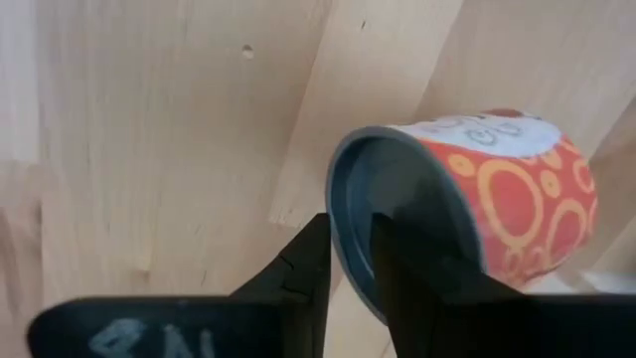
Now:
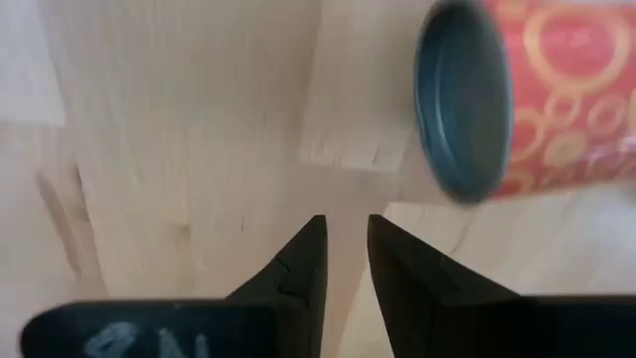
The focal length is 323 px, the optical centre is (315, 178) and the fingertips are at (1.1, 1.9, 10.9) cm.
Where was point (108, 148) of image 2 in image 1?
[79, 189]
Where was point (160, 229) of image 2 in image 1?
[118, 271]
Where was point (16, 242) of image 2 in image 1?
out of view
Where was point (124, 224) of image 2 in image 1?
[80, 263]
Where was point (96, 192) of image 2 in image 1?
[56, 229]
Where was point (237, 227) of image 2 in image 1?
[198, 274]
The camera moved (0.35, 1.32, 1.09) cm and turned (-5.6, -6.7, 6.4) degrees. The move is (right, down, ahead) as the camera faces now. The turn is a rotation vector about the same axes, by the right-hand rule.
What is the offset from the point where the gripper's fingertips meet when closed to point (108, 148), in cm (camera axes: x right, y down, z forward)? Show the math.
Same point in image 1: (79, 189)
Lens distortion: small
Without the rotation = (79, 189) rotated by (5.6, 6.7, -6.4) degrees = (134, 180)
Parallax in y = 180 - 148 = 32 px
Pixels from centre = 180 - 178 = 2 px
Depth = (focal length * move down - pixels from centre * move ahead) / parallax = (323 * 1.32 - 2 * 1.09) / 32 = (426.36 - 2.18) / 32 = 424.18 / 32 = 13.3 cm
Right of the camera = (x - centre x) * depth / focal length = (108 - 315) * 13.3 / 323 = -8.5 cm
Down from the camera = (y - centre y) * depth / focal length = (148 - 178) * 13.3 / 323 = -1.2 cm
From the fingertips = (right, down, depth) - fingertips = (-8.5, -1.2, 13.3) - (1.1, 1.9, 10.9) = (-9.6, -3.1, 2.4) cm
Between the fingers? no
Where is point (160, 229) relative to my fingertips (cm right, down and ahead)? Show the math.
Same point in image 1: (118, 271)
Lens distortion: small
Without the rotation = (118, 271) rotated by (5.6, 6.7, -6.4) degrees = (179, 251)
Parallax in y = 251 - 229 = 22 px
Pixels from centre = 251 - 178 = 73 px
Depth = (focal length * move down - pixels from centre * move ahead) / parallax = (323 * 1.32 - 73 * 1.09) / 22 = (426.36 - 79.57) / 22 = 346.79 / 22 = 15.8 cm
Right of the camera = (x - centre x) * depth / focal length = (160 - 315) * 15.8 / 323 = -7.6 cm
Down from the camera = (y - centre y) * depth / focal length = (229 - 178) * 15.8 / 323 = 2.5 cm
From the fingertips = (right, down, depth) - fingertips = (-7.6, 2.5, 15.8) - (1.1, 1.9, 10.9) = (-8.7, 0.6, 4.9) cm
Between the fingers? no
